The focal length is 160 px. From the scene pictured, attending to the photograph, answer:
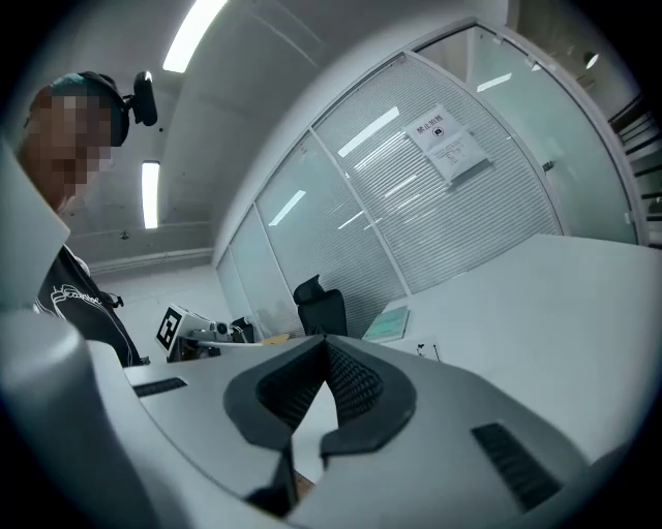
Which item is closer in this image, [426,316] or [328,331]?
[426,316]

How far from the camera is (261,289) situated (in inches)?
81.44

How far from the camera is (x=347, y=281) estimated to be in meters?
1.275

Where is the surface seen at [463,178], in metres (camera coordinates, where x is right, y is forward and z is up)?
(0.816, 0.701, 0.498)

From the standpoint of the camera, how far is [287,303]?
5.777 ft

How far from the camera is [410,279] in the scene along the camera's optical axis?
3.196ft

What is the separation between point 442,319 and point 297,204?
146.5 centimetres

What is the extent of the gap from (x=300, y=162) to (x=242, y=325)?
2684 mm

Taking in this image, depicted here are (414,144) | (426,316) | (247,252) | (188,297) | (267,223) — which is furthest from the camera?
(188,297)

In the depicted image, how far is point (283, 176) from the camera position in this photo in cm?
156.1

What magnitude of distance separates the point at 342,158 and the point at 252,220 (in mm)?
1478

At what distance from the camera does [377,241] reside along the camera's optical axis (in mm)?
1083

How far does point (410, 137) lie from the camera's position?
0.830 m

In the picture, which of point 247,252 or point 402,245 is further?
point 247,252

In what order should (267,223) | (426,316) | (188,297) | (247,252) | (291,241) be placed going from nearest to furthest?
1. (426,316)
2. (291,241)
3. (267,223)
4. (247,252)
5. (188,297)

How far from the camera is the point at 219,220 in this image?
2762mm

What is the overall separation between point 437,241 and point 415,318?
20.90 inches

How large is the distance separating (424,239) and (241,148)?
290.7 cm

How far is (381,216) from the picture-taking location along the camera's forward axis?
1.040 meters

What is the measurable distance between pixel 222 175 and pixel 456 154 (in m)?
3.540

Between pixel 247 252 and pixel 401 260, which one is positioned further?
pixel 247 252

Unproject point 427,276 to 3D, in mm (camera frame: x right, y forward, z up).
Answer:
(637, 906, -103)

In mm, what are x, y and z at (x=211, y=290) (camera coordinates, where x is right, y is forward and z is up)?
(-2681, 3045, -698)
